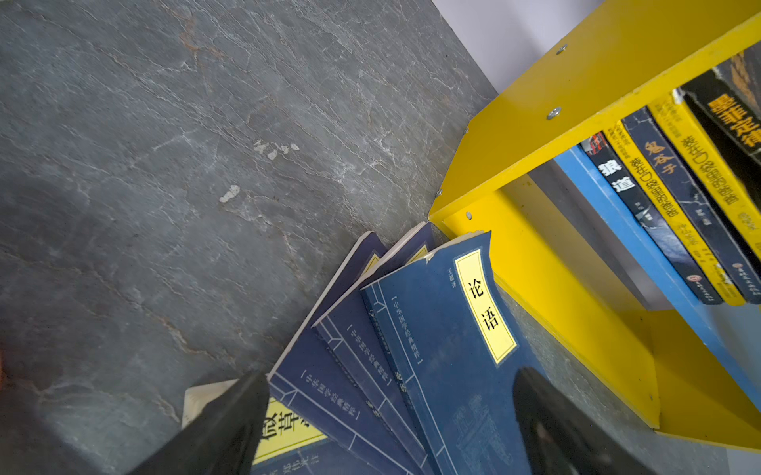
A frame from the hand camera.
Q1. Compute the offset of the thin yellow book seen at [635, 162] from the fingertips (where they meet when closed) in the camera frame, x right, y down, z forward, in cm.
A1. (17.9, -9.9, 9.5)

Q2. Express the yellow title label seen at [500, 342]'s location in a fingertip-centered frame whose axes match the camera (x right, y down, z forward). Units: cm.
A2. (10.4, 3.9, 14.3)

